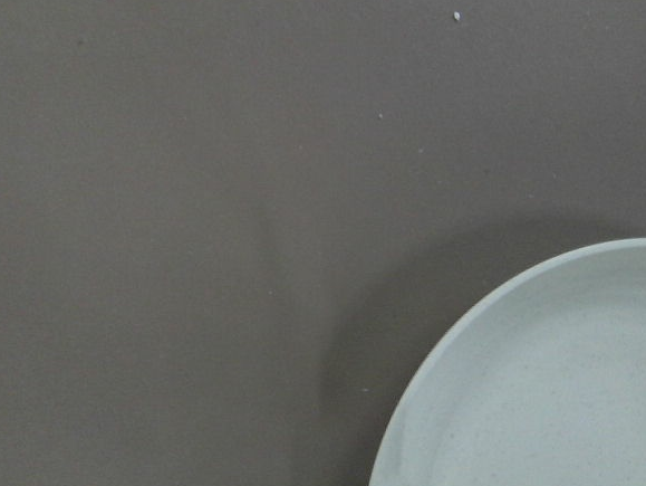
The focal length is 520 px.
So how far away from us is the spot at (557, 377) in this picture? Estimated at 19.5 cm.
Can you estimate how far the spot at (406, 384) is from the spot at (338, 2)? Somewhere around 15.1 cm.
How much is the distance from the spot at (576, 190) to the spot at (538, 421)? They're about 9.0 cm apart.
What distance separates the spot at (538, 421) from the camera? Its depth is about 19.4 cm.
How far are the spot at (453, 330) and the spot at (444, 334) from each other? That's roughly 1.6 cm.
